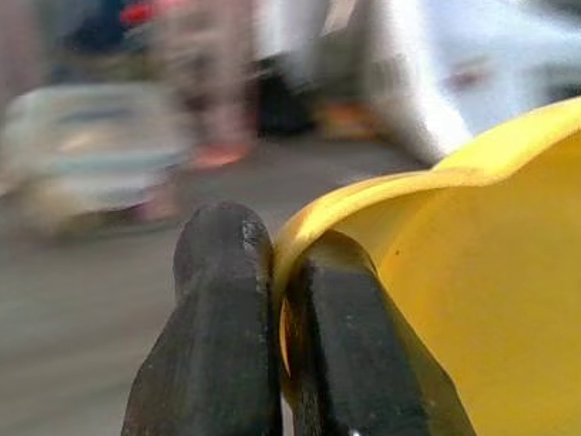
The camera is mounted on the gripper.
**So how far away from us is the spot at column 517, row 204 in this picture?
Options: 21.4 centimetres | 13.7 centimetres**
13.7 centimetres

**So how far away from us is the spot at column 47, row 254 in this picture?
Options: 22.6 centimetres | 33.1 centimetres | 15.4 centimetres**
33.1 centimetres

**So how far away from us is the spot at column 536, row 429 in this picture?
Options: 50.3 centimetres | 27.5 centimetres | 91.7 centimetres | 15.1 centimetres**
15.1 centimetres

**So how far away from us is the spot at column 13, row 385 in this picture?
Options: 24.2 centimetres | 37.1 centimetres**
24.2 centimetres

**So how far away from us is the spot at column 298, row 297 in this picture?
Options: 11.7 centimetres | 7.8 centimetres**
7.8 centimetres

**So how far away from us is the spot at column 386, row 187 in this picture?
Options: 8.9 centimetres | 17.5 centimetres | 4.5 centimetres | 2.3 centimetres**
8.9 centimetres

